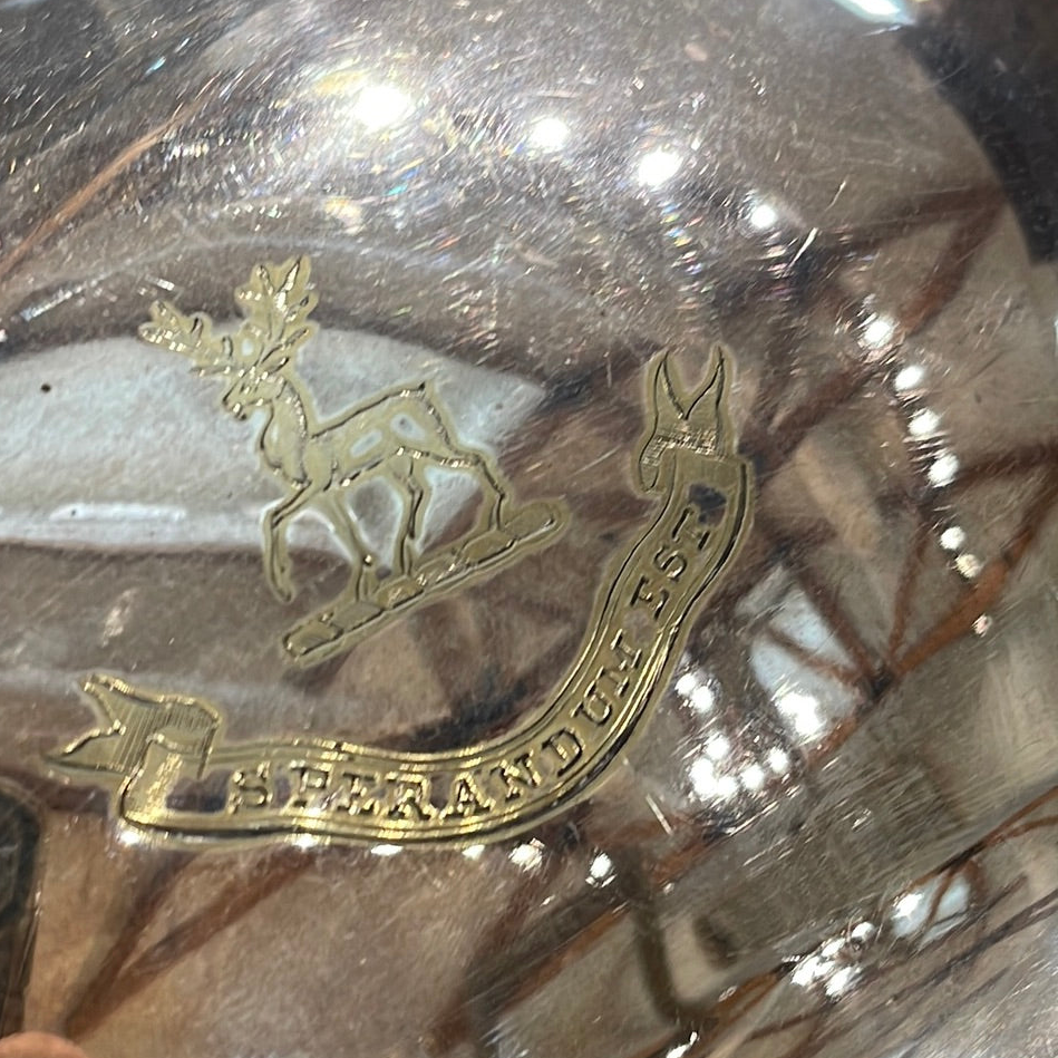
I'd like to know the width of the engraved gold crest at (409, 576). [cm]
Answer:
~4.5 cm
